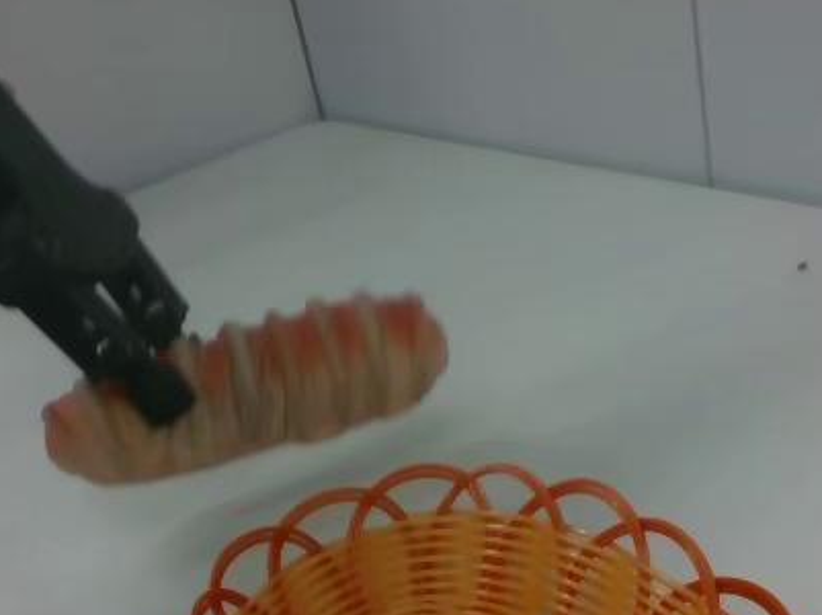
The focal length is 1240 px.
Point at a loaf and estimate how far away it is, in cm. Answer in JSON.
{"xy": [296, 380], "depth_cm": 41.6}
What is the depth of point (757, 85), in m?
0.60
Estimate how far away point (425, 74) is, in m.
0.83
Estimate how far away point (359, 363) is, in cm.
41.8
